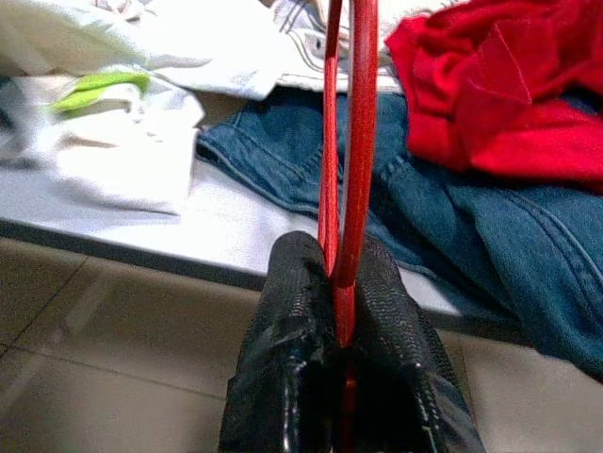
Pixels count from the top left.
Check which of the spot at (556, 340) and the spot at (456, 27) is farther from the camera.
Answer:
the spot at (456, 27)
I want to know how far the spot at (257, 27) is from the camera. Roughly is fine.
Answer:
around 0.30 metres
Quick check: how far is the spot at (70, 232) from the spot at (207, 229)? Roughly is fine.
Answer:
around 0.07 metres
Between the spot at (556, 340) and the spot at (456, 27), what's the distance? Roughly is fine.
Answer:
around 0.21 metres
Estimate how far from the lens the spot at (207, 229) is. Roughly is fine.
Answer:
around 0.22 metres
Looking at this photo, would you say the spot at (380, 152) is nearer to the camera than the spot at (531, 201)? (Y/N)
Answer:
N
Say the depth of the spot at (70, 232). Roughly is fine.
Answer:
around 0.20 metres
